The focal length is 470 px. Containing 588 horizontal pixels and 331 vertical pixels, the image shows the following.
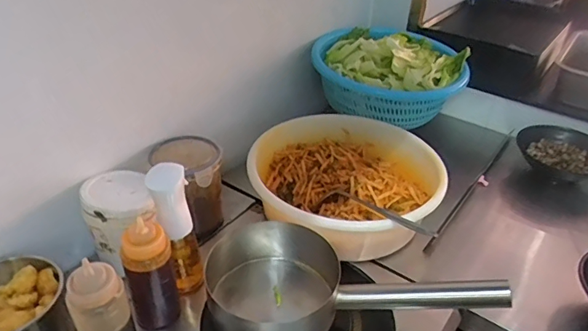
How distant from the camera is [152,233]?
2.122ft

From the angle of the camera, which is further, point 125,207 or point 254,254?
point 254,254

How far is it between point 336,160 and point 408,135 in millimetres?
166

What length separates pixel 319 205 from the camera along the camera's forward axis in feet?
3.05

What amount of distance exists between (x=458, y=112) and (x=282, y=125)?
2.276 ft

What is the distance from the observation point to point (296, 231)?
0.80 m

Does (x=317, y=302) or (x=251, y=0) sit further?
(x=251, y=0)

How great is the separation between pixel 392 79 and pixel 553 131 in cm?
48.3

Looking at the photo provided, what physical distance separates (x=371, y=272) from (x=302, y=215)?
0.18 meters

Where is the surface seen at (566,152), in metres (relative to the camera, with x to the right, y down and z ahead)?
(0.657, -0.032, 1.128)

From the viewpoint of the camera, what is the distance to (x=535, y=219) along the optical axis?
42.98 inches

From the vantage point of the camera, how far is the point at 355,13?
1.44 meters

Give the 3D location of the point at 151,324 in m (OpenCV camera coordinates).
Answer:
(-0.218, 0.243, 0.714)

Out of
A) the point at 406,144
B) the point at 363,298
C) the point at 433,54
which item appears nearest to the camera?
the point at 363,298

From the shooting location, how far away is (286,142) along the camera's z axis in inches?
41.00

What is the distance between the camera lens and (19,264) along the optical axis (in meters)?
0.68

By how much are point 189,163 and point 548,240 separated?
70.7 centimetres

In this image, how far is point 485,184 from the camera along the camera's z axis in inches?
42.40

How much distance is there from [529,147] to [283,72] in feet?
2.33

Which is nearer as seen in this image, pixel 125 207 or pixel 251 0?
pixel 125 207

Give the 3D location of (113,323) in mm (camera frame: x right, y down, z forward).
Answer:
(-227, 198, 587)

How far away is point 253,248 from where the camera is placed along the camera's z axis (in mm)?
802

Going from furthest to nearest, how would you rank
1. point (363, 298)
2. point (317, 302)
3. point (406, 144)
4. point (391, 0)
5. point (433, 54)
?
point (391, 0) > point (433, 54) > point (406, 144) > point (317, 302) > point (363, 298)
